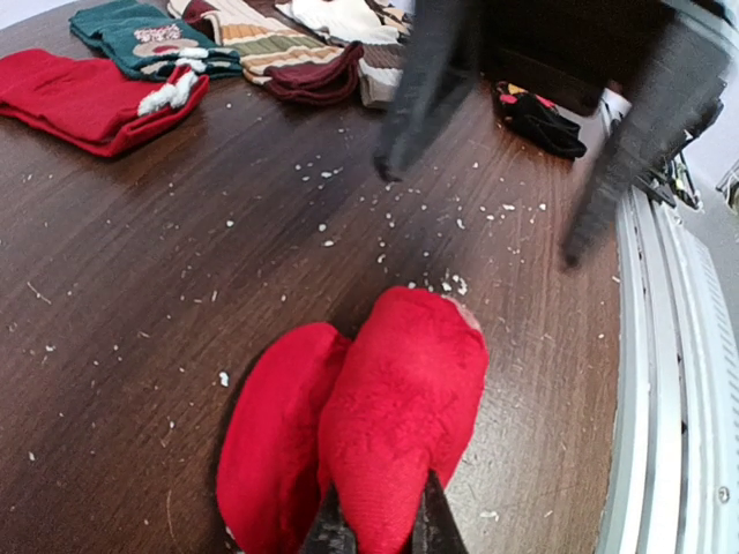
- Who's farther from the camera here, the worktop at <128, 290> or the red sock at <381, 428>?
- The worktop
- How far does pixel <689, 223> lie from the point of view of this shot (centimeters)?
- 32.7 cm
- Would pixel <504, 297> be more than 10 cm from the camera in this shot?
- Yes
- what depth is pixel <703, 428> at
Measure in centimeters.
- 16.1 cm
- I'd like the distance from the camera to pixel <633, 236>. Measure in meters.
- 0.264 m
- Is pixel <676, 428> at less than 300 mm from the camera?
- Yes
